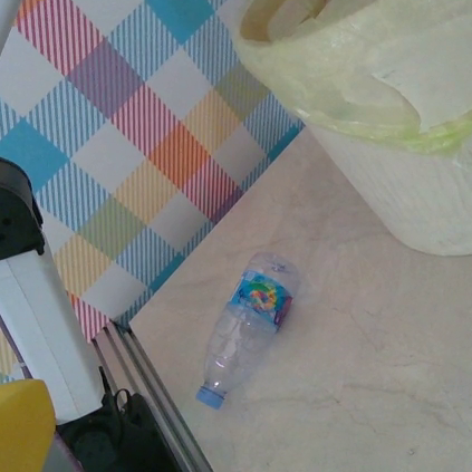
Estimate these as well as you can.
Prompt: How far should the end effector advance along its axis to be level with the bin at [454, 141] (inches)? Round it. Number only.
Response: 11

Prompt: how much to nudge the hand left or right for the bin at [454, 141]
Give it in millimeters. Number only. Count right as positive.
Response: 146

